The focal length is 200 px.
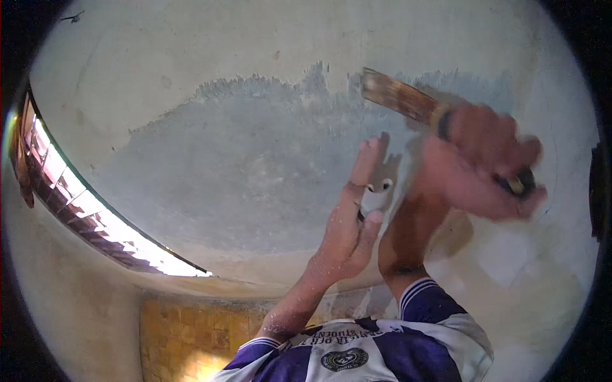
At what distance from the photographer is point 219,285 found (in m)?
0.847

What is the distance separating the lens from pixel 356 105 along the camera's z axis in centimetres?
21.3

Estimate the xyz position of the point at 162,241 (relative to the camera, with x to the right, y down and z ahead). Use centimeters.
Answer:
(-42.2, 14.4, 44.7)

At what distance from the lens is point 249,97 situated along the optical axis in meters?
0.193

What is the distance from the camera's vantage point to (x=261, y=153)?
0.262 m

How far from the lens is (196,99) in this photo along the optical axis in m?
0.180

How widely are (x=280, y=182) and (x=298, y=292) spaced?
0.182 m

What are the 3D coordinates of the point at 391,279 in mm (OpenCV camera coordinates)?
(158, 162, 315)

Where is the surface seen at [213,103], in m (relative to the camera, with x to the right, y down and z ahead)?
(-0.106, -0.101, 0.190)

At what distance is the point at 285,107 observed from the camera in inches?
8.25

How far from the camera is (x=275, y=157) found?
0.271 m

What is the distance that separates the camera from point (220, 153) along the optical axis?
0.825ft

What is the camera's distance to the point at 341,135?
0.249 meters
